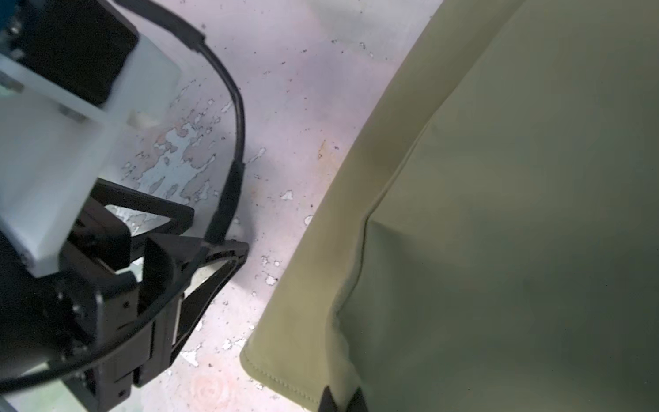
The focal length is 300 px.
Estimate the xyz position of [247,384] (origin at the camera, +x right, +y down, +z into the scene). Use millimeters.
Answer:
(-56, 116, 200)

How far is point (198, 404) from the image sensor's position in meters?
0.21

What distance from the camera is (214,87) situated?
0.24 m

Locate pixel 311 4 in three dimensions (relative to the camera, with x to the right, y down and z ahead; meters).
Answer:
(-0.013, -0.136, 0.230)

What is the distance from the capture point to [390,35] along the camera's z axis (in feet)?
0.70

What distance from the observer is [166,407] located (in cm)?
21.2

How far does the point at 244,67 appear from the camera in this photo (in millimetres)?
236

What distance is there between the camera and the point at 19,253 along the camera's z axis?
9.8 cm

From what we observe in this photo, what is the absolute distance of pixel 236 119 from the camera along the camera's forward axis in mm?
229

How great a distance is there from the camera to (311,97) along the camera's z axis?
22.0 cm

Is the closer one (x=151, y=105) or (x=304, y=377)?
(x=151, y=105)

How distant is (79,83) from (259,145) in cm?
12.8

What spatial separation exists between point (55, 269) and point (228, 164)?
13.5cm

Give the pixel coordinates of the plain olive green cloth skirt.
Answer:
(551, 227)

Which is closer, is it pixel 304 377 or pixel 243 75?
pixel 304 377

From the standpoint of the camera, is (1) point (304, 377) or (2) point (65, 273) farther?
(1) point (304, 377)

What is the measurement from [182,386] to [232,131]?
17.9 centimetres

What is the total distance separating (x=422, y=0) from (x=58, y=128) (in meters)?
0.21
